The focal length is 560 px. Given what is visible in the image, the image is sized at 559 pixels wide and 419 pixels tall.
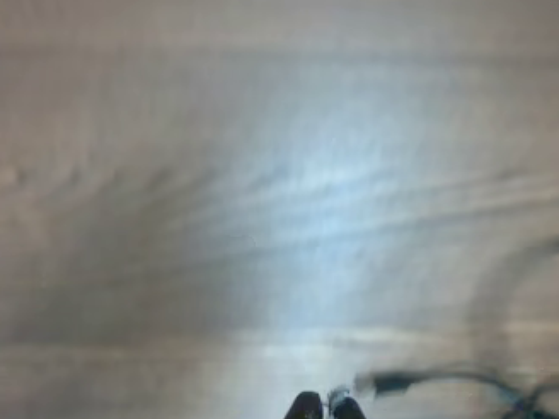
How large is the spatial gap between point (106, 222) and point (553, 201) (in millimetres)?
343

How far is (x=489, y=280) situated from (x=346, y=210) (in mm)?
128

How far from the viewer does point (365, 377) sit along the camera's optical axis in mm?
412

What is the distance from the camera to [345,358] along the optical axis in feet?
1.350

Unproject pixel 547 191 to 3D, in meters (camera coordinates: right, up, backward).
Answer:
(0.217, 0.015, -0.429)

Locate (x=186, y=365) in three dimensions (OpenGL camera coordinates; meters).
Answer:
(-0.066, -0.112, -0.403)

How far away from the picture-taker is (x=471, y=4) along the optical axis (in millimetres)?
430

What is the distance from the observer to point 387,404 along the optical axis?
0.413 m

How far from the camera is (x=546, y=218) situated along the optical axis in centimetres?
42.8

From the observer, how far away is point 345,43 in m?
0.421

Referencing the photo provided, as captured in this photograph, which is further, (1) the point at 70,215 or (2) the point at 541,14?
(2) the point at 541,14

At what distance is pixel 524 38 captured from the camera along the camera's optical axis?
17.04 inches

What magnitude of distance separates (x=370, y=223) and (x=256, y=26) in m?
0.170

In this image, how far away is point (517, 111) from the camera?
1.409 ft

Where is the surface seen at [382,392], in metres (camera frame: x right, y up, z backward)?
(0.079, -0.140, -0.412)

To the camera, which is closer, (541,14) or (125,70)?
(125,70)

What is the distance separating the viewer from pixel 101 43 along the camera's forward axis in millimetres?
408

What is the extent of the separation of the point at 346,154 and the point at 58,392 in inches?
10.47

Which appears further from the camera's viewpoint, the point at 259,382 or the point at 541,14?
the point at 541,14

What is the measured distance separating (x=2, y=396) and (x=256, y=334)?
0.580 feet

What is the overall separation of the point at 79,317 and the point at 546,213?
363mm
